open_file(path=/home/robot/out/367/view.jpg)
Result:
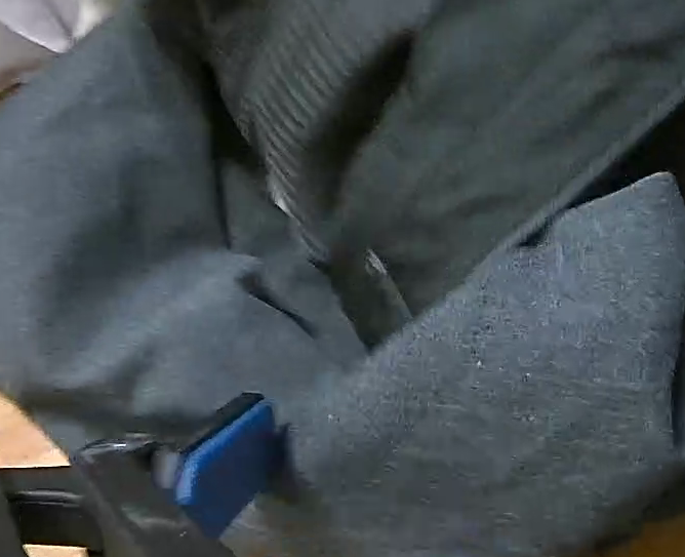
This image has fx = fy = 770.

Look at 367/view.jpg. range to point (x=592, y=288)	11.9 cm
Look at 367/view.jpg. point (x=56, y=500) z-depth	9.1 cm
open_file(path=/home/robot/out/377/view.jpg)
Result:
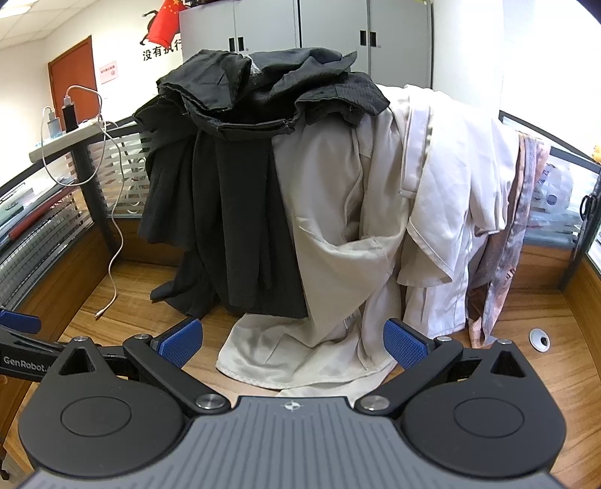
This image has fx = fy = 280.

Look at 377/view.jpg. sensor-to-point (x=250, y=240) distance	38.1 cm
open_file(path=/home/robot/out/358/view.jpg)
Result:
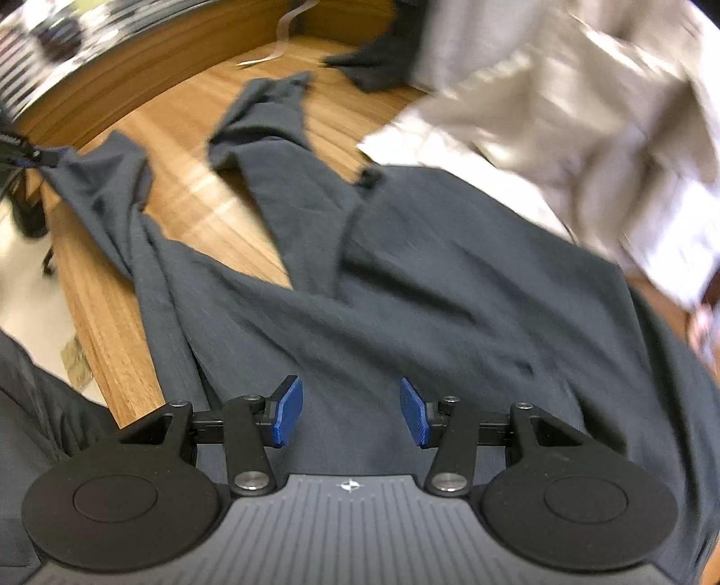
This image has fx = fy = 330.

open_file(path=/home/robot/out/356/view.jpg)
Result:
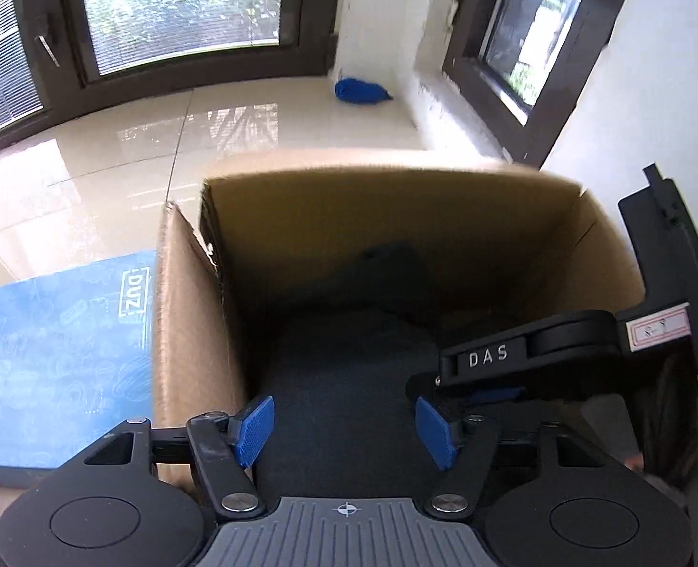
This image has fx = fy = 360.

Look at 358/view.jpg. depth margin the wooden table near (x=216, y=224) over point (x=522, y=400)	10.8 cm
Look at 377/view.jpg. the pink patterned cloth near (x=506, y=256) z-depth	39.2 cm
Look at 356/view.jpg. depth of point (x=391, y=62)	64.1 cm
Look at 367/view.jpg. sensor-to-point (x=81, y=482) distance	9.1 cm
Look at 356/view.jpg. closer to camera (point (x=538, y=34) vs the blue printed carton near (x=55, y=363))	the blue printed carton near (x=55, y=363)
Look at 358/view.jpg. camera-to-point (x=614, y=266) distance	22.1 cm
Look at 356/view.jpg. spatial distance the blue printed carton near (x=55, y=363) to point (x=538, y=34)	71.2 cm
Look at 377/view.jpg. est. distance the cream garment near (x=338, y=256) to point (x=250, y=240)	12.2 cm
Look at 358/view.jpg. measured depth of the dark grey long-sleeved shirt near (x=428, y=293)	23.9 cm
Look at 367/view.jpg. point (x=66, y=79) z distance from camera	26.1 cm
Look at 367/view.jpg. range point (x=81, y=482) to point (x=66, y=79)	20.6 cm
